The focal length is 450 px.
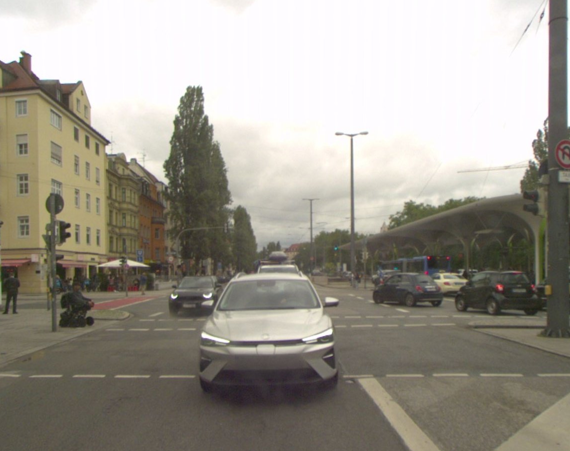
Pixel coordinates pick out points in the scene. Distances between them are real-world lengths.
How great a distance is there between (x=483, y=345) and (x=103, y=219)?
5157 centimetres

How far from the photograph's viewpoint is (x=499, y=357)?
8051 millimetres

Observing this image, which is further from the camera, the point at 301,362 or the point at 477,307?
the point at 477,307

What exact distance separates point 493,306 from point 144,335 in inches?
447

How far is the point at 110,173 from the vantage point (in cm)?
5692

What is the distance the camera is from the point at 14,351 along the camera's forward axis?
388 inches

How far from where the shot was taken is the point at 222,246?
78.6m

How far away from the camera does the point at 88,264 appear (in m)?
44.8

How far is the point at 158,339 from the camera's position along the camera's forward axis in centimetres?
1163

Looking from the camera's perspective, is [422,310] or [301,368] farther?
[422,310]

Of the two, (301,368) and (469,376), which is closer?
(301,368)

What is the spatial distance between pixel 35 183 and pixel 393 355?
3973cm

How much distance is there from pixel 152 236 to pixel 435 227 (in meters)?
45.9

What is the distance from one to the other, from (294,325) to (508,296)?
11827 millimetres

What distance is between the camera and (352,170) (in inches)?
1727

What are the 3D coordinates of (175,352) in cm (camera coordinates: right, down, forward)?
(-234, 272, 945)

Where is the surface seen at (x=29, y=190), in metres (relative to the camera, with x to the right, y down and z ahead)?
(-25.67, -3.34, 45.99)

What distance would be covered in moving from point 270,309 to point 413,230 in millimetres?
50875

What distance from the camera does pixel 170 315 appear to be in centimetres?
1815

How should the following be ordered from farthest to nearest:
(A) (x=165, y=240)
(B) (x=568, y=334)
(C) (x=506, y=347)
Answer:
1. (A) (x=165, y=240)
2. (B) (x=568, y=334)
3. (C) (x=506, y=347)

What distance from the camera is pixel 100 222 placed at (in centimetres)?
5294

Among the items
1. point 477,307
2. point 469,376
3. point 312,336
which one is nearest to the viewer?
point 312,336

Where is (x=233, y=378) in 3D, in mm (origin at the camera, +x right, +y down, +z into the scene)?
(-577, 1705, 4912)
